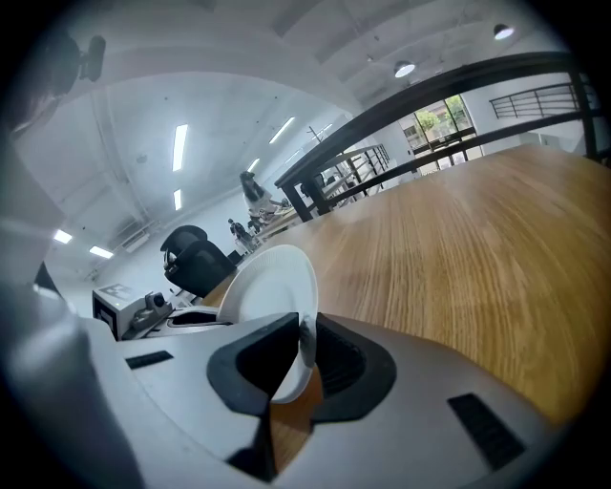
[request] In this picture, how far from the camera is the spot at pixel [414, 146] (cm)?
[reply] Somewhere near 487.3 centimeters.
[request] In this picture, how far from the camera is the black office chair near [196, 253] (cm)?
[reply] Somewhere near 59.0 centimeters.
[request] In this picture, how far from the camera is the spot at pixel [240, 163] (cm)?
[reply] Somewhere near 505.0 centimeters.
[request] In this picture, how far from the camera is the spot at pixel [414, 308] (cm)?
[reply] Somewhere near 10.8 centimeters.
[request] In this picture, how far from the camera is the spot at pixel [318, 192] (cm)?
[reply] Somewhere near 69.7 centimeters.
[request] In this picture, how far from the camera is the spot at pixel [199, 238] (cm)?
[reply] Somewhere near 66.9 centimeters.
